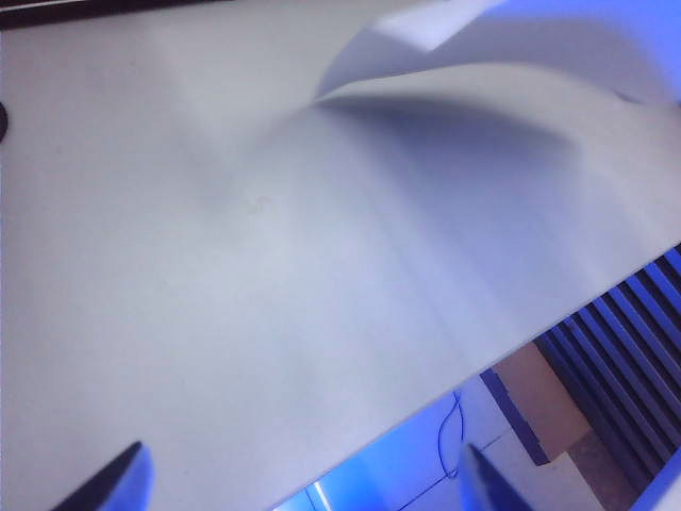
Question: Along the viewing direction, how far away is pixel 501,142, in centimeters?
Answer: 40.5cm

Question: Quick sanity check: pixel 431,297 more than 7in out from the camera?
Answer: yes

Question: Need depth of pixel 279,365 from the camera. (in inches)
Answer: 9.5in

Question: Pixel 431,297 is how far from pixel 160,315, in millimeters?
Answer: 155mm

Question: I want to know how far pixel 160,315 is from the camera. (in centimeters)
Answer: 23.3cm

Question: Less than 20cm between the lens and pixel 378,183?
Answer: no

